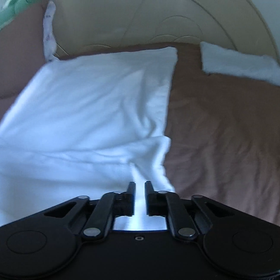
measured depth of the brown bedsheet at (238, 140) - 226 millimetres
pixel (240, 202) or pixel (220, 112) farther away - pixel (220, 112)
pixel (71, 212) distance to camera - 65 millimetres
closer to camera (pixel (265, 160) vs pixel (147, 99)) - pixel (265, 160)
distance from camera to pixel (171, 121) - 252 millimetres
pixel (147, 66) distance to camera - 385 millimetres
pixel (147, 66) → the brown bedsheet at (238, 140) length - 287 millimetres
